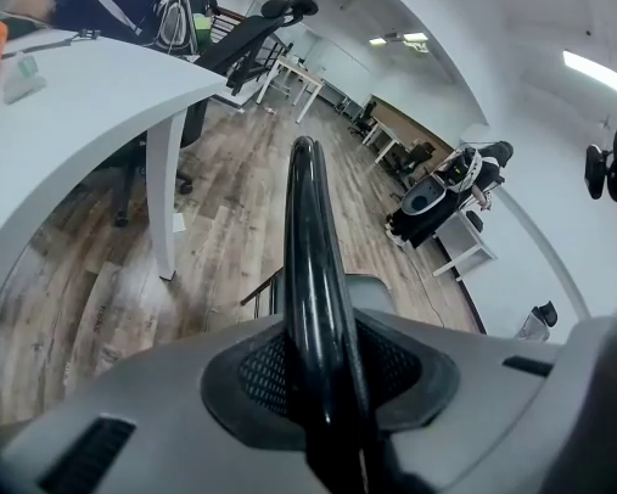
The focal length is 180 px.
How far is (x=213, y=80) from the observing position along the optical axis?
19.6cm

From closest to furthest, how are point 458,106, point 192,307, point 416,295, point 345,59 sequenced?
point 192,307 → point 416,295 → point 458,106 → point 345,59

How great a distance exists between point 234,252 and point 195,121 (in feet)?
2.139

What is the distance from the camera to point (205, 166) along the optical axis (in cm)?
110.7

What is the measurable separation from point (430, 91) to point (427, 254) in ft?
14.417

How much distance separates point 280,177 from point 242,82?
1543 millimetres

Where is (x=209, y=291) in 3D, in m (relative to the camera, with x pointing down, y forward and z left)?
(0.203, 0.770, 0.435)

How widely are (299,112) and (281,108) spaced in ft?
1.959

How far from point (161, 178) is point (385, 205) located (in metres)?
2.667

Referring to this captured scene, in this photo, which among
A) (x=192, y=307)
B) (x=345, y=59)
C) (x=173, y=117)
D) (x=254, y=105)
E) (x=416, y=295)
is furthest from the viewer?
(x=345, y=59)

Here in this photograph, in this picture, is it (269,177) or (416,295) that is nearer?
(269,177)

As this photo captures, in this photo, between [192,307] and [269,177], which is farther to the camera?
[269,177]

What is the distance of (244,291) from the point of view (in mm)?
856

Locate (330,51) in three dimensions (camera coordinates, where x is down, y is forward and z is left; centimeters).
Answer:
(-609.2, 380.8, -55.9)

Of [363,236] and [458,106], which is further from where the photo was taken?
[458,106]

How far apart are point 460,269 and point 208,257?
3319mm

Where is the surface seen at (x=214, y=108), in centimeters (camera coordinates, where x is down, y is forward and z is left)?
(-145.2, 154.4, 105.5)

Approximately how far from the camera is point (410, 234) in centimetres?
187.6

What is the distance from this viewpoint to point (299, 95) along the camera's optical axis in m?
3.108

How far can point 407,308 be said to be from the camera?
1425 millimetres

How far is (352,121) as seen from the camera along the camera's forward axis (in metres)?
5.304

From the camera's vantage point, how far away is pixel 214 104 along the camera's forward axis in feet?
5.275

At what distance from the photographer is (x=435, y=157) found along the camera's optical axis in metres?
3.058
